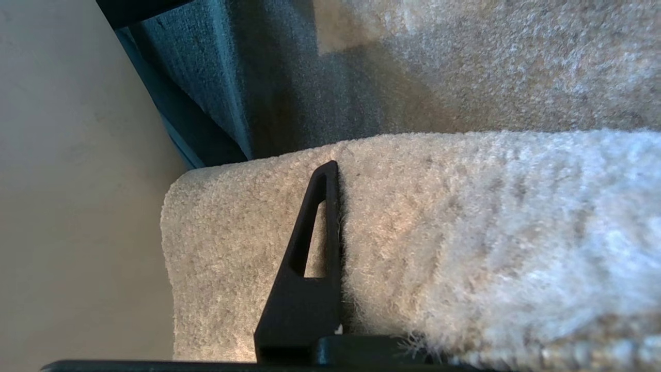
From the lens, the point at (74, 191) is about 24.4cm away.
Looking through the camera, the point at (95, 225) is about 26.0cm away.
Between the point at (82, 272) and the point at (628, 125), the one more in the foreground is the point at (628, 125).
